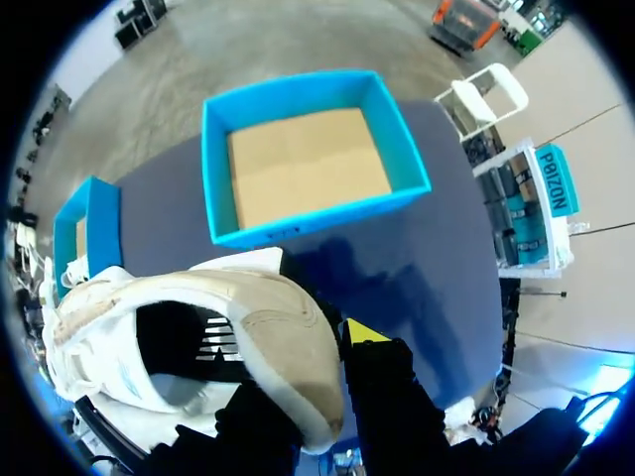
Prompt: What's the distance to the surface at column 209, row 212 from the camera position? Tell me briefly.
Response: 28.0 centimetres or so.

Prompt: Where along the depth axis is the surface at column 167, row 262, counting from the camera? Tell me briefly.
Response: 38.9 centimetres or so.

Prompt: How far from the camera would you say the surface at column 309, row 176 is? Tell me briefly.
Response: The depth is 44.2 centimetres.

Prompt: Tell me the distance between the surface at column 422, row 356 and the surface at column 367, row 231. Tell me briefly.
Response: Straight line: 35.1 centimetres.

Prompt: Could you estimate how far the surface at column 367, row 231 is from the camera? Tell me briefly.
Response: The camera is 45.3 centimetres from the surface at column 367, row 231.

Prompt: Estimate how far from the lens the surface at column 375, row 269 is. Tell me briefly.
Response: Close to 44.8 centimetres.

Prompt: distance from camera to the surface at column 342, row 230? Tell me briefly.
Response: Maybe 44.6 centimetres.

